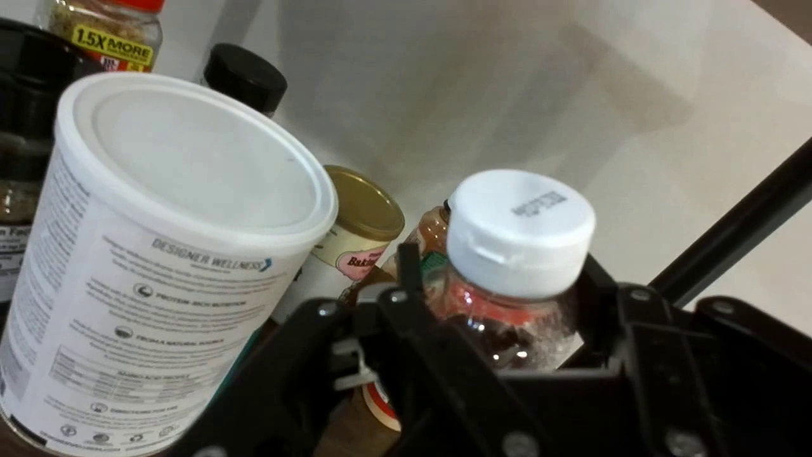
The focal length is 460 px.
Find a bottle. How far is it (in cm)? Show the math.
Location: (520, 237)
Endpoints: (449, 259), (574, 281)
Size in pixels = √((574 − 449)² + (281 − 259)²) = 127 px
Real size ≈ 3.8 cm
Depth = focal length × real size ÷ size in pixels = 460 × 3.8 ÷ 127 = 13.8 cm
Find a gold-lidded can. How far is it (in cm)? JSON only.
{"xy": [370, 223], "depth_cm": 29.3}
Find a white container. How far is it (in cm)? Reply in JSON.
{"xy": [187, 211], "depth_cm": 15.4}
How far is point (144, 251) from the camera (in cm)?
15.5
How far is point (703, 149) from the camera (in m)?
0.460
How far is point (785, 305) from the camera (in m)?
0.486
